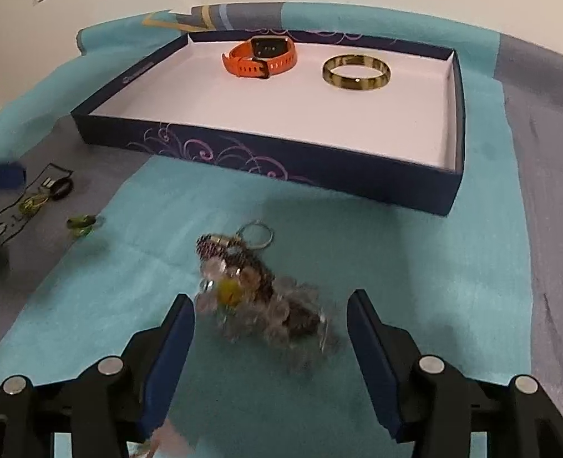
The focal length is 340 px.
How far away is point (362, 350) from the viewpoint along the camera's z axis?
96 mm

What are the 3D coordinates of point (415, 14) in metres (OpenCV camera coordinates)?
(0.150, -0.233, 0.298)

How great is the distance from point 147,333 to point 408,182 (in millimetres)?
137

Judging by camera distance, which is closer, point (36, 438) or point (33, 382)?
point (36, 438)

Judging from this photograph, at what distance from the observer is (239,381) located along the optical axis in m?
0.126

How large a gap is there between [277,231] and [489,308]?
11.3cm

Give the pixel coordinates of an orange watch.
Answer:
(262, 55)

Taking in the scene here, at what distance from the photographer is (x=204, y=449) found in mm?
108

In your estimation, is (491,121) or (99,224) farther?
(491,121)

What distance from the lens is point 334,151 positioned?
167 mm

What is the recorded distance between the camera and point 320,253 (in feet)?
0.539

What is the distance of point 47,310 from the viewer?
0.501 feet

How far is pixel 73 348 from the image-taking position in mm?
138

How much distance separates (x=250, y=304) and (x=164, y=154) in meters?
0.144

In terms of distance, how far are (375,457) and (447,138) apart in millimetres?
200

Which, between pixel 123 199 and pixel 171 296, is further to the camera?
pixel 123 199

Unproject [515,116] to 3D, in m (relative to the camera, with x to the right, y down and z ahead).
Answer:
(0.197, -0.092, 0.225)

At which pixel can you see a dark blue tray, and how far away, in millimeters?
(267, 166), 196 millimeters

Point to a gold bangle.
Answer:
[356, 73]

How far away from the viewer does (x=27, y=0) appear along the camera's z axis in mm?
503
